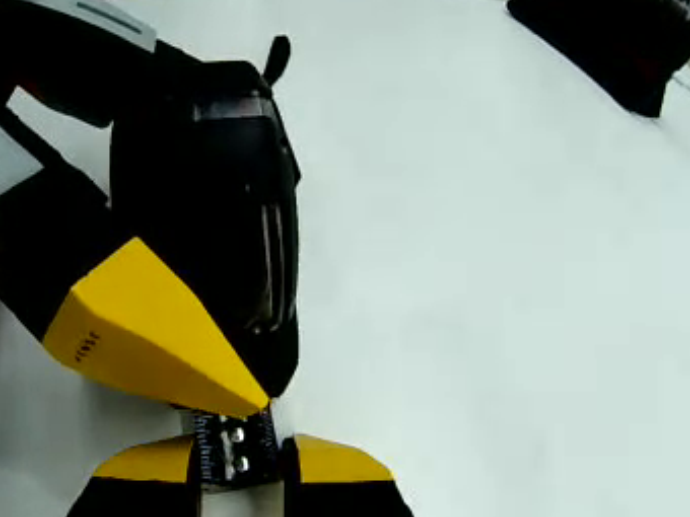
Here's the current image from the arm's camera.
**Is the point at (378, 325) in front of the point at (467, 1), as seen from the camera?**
Yes.

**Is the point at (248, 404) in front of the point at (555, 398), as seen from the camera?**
Yes.

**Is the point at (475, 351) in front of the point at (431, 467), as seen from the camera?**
No.

